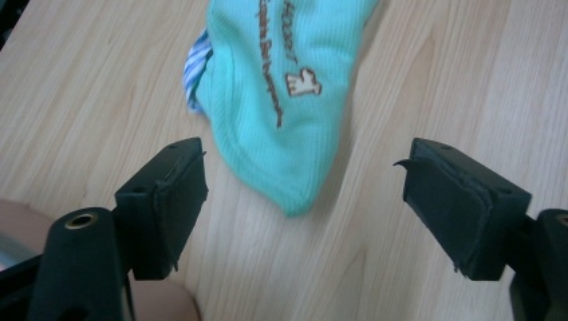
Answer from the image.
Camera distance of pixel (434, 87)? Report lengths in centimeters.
18.0 cm
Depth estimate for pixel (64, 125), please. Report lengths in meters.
0.278 m
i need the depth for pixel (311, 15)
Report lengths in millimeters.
189 mm
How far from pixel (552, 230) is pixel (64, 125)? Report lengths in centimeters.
34.8 cm
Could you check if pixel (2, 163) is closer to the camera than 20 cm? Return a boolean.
false
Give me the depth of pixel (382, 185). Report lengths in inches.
6.9 in
